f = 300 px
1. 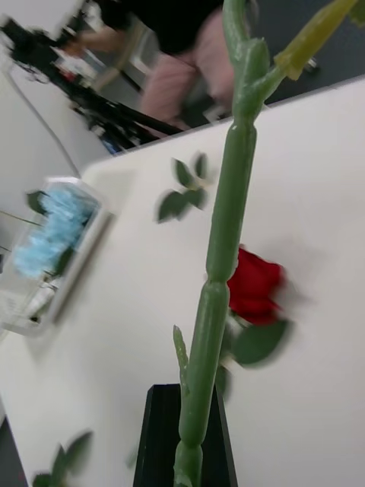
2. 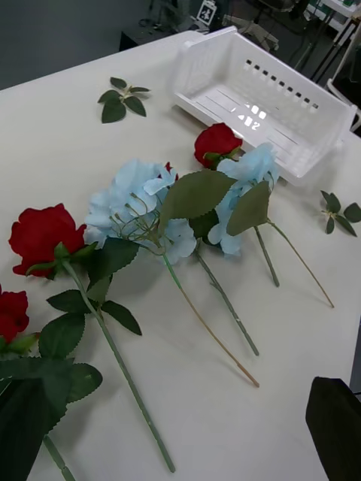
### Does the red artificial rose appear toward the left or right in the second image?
left

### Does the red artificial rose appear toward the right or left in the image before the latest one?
right

